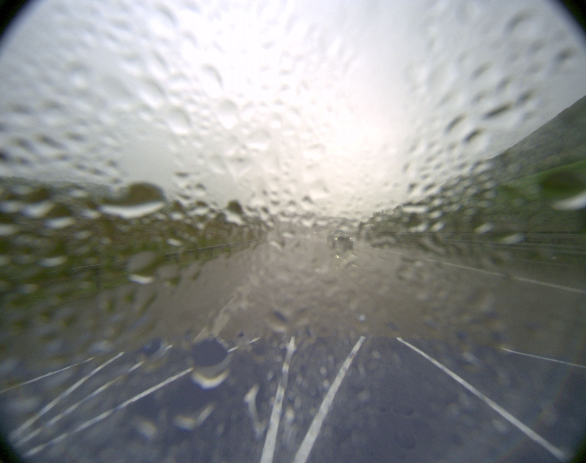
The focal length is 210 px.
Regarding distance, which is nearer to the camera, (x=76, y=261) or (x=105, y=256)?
(x=76, y=261)

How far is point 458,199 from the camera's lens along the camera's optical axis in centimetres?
4918

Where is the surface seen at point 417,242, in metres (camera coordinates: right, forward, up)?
(10.37, 17.30, -0.68)

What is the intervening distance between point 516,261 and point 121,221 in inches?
963

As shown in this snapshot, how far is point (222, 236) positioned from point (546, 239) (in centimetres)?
2839

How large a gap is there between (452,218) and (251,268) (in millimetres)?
53102

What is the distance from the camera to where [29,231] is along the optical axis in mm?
9422

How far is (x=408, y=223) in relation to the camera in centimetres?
6705

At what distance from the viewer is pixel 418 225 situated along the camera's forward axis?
60.1 metres

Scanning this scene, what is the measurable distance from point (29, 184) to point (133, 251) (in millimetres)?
10949

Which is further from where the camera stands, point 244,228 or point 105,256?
point 244,228

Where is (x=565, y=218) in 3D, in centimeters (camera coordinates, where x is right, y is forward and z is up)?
(3392, 2567, 191)

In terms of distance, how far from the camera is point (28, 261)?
7.84 meters

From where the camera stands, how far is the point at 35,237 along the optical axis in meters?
9.24

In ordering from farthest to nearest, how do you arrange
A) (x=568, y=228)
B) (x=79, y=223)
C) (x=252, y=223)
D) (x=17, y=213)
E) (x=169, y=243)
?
(x=252, y=223) > (x=568, y=228) > (x=169, y=243) > (x=79, y=223) > (x=17, y=213)

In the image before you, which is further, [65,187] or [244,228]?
[244,228]

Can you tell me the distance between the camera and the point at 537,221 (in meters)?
28.6

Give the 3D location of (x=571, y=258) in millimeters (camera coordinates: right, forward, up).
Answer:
(10661, 7917, -940)

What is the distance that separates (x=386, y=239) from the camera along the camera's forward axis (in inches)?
970

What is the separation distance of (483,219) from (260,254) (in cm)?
4437

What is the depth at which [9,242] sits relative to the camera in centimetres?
821

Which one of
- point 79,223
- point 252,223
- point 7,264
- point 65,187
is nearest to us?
point 7,264

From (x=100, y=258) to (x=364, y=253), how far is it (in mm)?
15262
